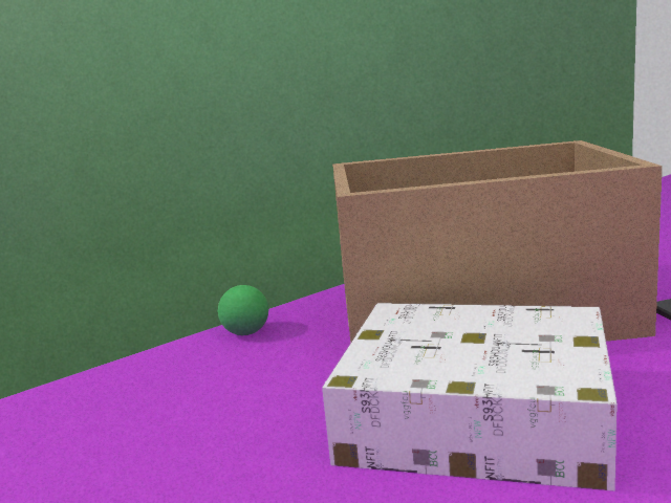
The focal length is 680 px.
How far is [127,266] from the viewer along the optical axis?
1.07 m

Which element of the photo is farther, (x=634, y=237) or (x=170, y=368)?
(x=170, y=368)

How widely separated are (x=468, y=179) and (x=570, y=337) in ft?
1.05

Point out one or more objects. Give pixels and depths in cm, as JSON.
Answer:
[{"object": "box", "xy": [477, 395], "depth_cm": 45.4}, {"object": "ball", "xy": [243, 310], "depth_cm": 73.6}]

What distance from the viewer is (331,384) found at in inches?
19.29

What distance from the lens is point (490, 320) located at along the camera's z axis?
0.57 meters

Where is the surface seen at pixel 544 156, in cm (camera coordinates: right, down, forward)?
(24.9, -11.3, 80.0)

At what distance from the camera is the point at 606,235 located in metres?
0.63

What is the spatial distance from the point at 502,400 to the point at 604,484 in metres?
0.09

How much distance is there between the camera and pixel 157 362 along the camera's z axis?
0.72 m

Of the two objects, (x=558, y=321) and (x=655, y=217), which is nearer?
(x=558, y=321)

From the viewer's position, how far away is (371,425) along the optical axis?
1.591 feet

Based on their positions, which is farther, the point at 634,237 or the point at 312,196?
the point at 312,196

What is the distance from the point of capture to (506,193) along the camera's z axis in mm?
619

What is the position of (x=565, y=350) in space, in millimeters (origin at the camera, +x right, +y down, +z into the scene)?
(173, 74, 505)

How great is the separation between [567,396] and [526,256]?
0.715 feet

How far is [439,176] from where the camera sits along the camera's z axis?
80.3 cm

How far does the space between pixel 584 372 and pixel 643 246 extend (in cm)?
22.3
